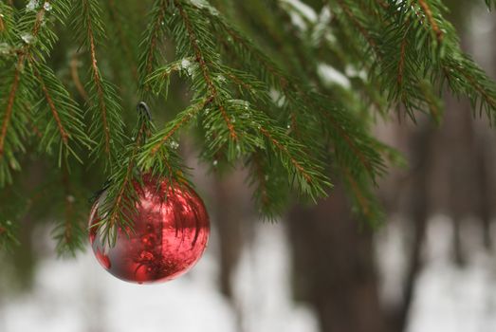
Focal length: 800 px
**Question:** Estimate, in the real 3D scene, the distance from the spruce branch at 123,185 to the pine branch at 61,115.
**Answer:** about 47 millimeters

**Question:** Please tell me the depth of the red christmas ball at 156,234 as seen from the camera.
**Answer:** about 425 millimeters

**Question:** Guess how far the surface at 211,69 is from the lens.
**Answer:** about 419 millimeters

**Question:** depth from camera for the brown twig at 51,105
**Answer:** about 399 millimeters

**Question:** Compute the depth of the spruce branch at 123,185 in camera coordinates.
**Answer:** about 409 millimeters

